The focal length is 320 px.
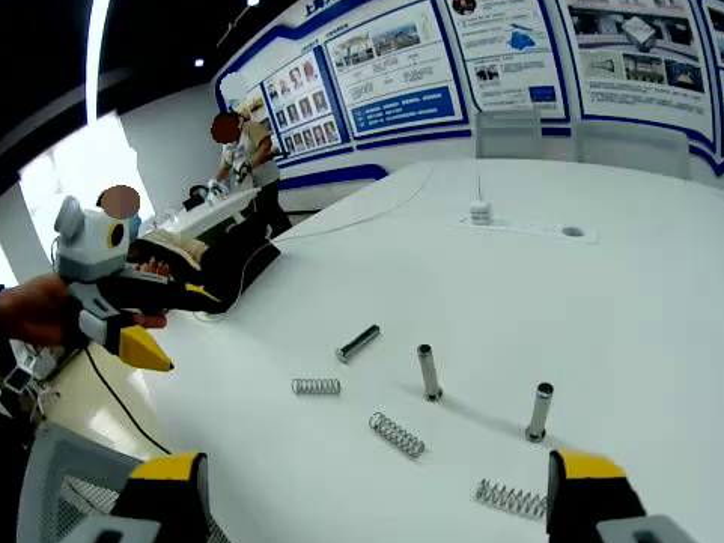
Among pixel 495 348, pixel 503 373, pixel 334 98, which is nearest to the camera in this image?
pixel 503 373

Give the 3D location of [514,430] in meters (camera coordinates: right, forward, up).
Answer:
(0.119, 0.205, -0.123)

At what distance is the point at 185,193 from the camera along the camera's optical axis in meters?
3.984

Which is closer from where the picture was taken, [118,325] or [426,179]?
[118,325]

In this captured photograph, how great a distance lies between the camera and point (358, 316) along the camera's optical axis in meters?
0.407

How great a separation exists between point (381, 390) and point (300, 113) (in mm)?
3459

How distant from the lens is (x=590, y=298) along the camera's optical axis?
0.302m

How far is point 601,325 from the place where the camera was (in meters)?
0.262

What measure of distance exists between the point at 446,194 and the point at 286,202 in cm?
370.0

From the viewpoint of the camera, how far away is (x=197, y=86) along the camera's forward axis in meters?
3.798

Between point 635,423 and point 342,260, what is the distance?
0.507 meters

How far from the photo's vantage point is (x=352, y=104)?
264.6 centimetres

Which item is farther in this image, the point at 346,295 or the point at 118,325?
the point at 346,295

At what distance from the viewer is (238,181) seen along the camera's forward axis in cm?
235.4

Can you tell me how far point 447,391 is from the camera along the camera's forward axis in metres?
0.262

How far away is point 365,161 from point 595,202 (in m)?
2.616

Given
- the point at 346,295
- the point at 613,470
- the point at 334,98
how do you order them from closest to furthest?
the point at 613,470 < the point at 346,295 < the point at 334,98

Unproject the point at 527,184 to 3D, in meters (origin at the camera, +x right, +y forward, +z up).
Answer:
(0.413, 0.706, 0.233)

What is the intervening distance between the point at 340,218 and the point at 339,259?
25.4cm

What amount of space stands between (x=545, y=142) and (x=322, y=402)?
2194 mm

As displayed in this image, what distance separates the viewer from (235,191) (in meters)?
2.429

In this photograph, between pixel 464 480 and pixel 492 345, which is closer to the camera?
pixel 464 480

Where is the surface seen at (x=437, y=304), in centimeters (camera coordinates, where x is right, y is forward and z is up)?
(9.3, 38.1, -4.0)
